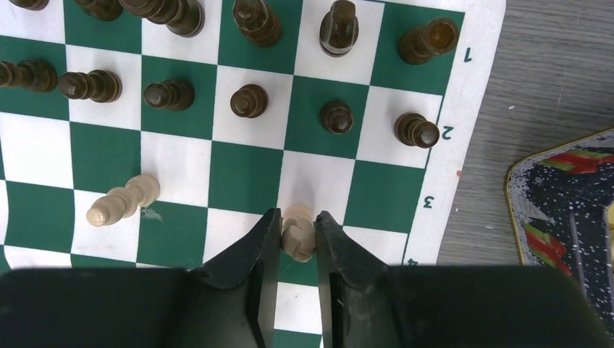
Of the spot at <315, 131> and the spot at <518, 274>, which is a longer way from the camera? spot at <315, 131>
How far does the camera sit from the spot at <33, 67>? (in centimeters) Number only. 14.3
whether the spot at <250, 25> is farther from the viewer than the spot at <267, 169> No
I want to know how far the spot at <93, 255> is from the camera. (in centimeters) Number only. 17.7
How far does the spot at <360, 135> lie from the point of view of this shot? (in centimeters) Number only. 15.7
